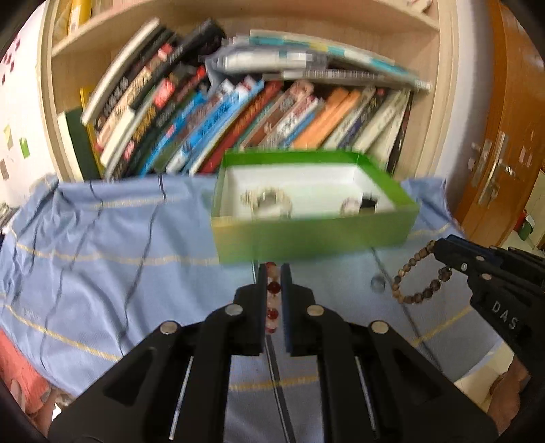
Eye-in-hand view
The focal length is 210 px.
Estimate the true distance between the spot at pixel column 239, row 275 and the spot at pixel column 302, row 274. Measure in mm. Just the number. 78
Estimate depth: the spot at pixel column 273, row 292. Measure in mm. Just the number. 125
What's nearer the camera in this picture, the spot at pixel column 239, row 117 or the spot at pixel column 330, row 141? spot at pixel column 239, row 117
